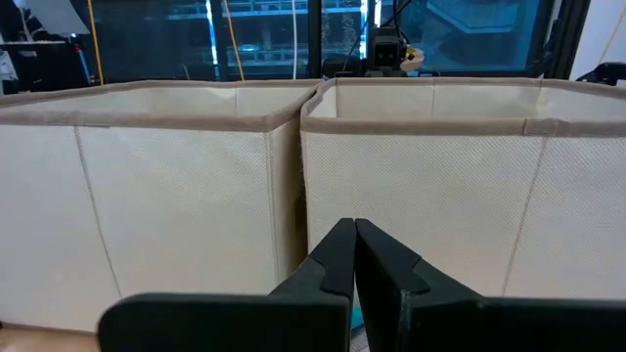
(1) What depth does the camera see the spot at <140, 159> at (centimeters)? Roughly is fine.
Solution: 21 cm
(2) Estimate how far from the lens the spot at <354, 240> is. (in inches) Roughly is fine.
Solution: 3 in
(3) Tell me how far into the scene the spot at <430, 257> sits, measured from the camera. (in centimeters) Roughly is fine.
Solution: 22 cm
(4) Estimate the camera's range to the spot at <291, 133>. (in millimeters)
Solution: 217 mm
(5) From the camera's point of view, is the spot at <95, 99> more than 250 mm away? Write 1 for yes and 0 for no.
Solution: 1
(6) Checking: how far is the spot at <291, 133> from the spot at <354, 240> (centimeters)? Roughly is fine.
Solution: 14 cm
